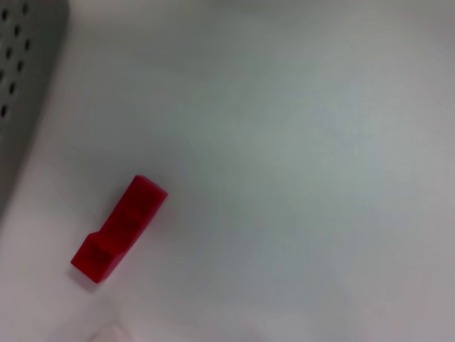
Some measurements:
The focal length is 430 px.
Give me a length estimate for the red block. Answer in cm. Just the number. 4.9
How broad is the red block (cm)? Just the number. 1.6
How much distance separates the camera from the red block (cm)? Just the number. 18.8
